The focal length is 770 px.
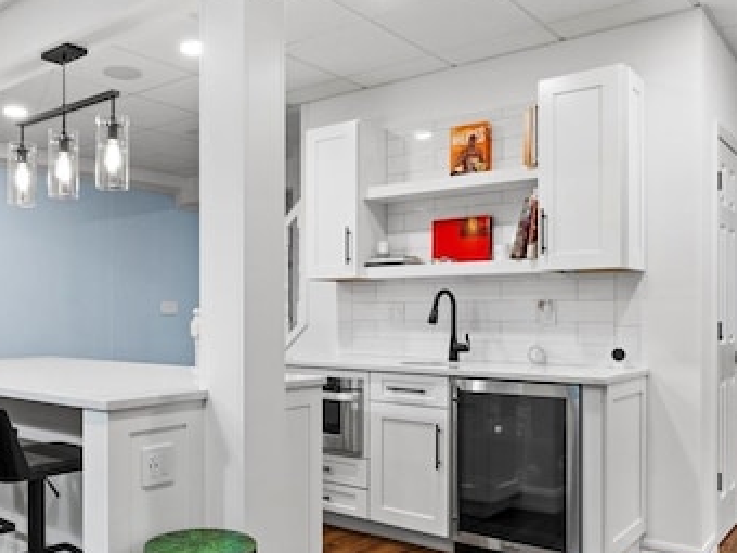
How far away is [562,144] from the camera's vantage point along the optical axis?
12.4ft

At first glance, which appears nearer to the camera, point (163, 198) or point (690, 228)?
point (690, 228)

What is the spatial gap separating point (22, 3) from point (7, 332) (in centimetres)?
367

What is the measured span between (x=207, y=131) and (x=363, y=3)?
133 centimetres

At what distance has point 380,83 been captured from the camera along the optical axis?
188 inches

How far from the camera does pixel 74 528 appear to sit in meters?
2.75

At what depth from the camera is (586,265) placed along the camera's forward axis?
3692 mm

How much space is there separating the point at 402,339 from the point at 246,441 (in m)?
2.32

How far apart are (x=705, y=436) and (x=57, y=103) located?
4.30m

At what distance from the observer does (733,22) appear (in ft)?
12.9

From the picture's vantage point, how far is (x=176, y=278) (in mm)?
7862

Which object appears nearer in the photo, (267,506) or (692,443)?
(267,506)

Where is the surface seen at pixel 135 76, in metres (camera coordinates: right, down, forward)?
(-1.38, -1.17, 4.50)

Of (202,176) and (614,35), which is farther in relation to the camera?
(614,35)

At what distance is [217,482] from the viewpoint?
247cm

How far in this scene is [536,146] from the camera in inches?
158

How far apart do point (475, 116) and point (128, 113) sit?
7.90 ft

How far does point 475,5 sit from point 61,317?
15.5ft

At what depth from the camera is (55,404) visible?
2516mm

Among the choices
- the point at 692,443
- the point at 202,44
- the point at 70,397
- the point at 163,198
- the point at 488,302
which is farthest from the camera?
the point at 163,198

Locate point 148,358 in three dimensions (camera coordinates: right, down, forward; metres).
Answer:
(-2.22, 0.83, 7.57)

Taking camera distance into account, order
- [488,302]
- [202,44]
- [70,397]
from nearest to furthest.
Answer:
1. [70,397]
2. [202,44]
3. [488,302]

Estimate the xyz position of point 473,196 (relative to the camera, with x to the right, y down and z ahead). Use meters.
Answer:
(0.58, -0.45, 4.46)
